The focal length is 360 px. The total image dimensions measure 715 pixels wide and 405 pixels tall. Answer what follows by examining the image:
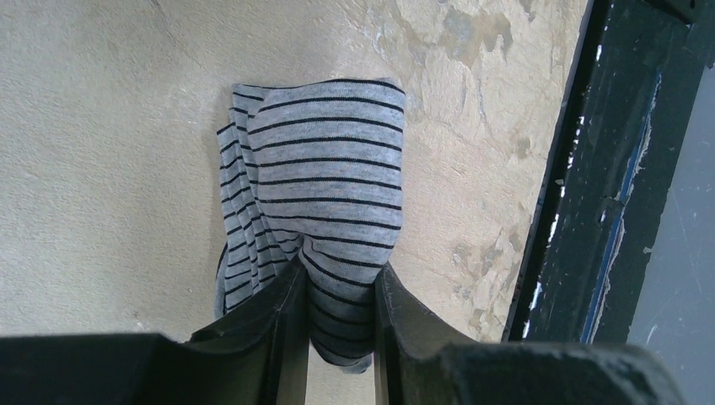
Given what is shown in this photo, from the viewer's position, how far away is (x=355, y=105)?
112mm

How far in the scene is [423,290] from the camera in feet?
0.656

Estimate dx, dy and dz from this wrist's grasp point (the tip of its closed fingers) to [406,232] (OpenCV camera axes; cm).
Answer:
(3.1, -1.0, 4.2)

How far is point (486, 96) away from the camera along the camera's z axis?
199 millimetres

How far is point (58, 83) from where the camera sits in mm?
121

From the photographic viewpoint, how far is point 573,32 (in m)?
0.222

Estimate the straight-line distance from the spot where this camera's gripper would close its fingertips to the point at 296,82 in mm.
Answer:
79

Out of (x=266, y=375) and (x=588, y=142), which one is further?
(x=588, y=142)

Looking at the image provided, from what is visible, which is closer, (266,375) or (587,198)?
(266,375)

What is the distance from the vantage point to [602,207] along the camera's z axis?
24.8 centimetres

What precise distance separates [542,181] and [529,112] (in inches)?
1.76

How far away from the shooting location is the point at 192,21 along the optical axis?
13.5 cm

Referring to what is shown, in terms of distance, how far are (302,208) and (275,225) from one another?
1.7 cm

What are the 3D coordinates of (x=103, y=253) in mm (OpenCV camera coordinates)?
(-96, 18, 134)

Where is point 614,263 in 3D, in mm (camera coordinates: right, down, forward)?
(181, 43, 259)

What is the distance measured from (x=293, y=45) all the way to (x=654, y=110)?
0.256 metres

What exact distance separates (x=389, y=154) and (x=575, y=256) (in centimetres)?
19.5

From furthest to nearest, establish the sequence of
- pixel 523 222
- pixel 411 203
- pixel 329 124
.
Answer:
1. pixel 523 222
2. pixel 411 203
3. pixel 329 124

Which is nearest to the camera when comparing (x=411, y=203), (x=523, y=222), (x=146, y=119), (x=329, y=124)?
(x=329, y=124)

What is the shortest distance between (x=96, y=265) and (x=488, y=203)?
0.190 meters

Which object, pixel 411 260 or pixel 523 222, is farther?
pixel 523 222

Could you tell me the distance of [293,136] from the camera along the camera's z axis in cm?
11.6

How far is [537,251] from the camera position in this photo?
233mm

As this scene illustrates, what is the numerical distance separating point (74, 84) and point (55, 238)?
5.4cm

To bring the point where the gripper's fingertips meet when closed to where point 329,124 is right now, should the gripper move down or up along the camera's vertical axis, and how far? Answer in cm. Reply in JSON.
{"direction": "up", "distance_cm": 4.9}

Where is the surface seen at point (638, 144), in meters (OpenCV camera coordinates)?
(0.194, -0.042, 0.252)

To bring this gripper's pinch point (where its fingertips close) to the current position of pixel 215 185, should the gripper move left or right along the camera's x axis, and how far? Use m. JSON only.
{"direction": "left", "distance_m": 0.052}
